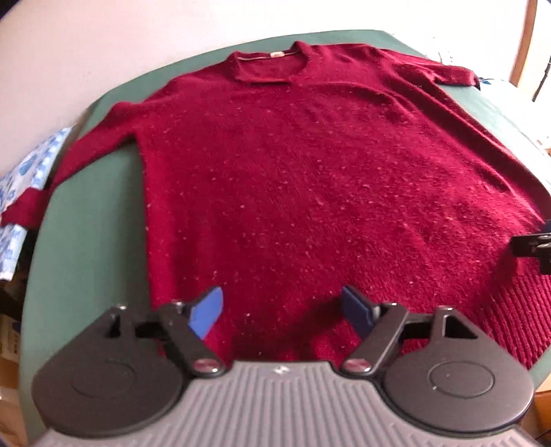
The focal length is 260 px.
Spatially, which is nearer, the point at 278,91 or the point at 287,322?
the point at 287,322

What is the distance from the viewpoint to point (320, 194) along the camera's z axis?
8.22 inches

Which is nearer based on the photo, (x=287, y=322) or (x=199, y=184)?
(x=287, y=322)

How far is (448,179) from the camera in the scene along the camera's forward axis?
20.6 centimetres

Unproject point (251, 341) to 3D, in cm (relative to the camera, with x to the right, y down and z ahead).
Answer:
(-1.6, 7.3, 14.8)

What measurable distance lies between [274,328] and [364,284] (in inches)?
2.56

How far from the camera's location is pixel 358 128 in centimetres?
25.7

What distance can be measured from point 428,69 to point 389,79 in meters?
0.104

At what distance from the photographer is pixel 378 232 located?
18.2 centimetres

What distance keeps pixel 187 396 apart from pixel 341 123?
0.924ft

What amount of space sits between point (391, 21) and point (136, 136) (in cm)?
76.2

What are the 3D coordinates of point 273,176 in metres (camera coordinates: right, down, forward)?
(-0.003, -0.043, 0.226)

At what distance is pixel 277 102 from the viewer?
0.997 feet

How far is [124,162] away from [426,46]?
93.5cm

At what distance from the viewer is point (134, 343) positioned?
6.3 cm

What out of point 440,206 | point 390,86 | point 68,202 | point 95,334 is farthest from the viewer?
point 390,86

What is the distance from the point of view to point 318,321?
0.150 metres

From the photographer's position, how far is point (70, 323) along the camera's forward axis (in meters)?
0.165

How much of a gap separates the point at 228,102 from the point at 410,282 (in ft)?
1.007

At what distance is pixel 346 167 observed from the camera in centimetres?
22.4

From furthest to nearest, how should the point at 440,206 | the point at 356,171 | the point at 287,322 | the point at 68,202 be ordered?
the point at 68,202
the point at 356,171
the point at 440,206
the point at 287,322

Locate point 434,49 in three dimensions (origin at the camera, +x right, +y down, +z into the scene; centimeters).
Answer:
(55.3, -61.5, 60.8)

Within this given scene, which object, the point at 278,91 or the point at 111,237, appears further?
the point at 278,91
